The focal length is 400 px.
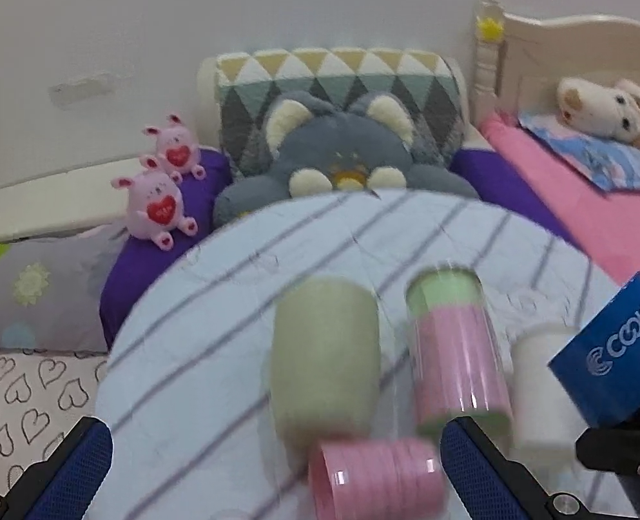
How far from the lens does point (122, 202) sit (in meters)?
1.015

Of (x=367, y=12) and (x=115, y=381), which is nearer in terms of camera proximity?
(x=115, y=381)

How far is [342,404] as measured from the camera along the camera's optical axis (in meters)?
0.216

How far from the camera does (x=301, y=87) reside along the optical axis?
0.967m

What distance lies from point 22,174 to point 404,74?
139.8 cm

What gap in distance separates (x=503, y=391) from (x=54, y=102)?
4.782 feet

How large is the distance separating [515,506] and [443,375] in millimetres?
171

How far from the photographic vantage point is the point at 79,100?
3.530 feet

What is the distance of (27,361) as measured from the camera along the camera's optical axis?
0.777 meters

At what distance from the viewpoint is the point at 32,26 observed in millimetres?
867

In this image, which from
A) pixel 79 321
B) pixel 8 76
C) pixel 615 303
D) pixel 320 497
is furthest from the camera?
pixel 8 76

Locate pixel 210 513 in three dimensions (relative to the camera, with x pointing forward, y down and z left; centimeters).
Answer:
(20.6, 15.9, 6.6)

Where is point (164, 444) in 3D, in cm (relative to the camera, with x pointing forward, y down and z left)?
(24.4, 12.9, 10.8)

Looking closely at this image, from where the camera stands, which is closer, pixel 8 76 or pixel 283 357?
pixel 283 357

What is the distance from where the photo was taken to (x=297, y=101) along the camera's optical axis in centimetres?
92.0

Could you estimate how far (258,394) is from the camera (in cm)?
28.0

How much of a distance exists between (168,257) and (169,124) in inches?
14.29
